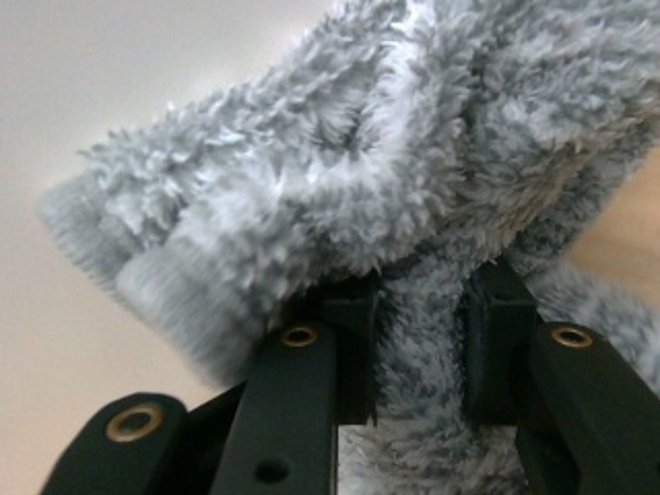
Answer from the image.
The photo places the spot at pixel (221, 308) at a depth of 7.1 centimetres.
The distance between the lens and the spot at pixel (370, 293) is 7.6 centimetres.
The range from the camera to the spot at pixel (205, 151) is 7.7 centimetres.
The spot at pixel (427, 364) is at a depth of 8.0 centimetres.
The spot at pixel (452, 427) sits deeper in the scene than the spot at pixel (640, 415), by 3.1 centimetres.
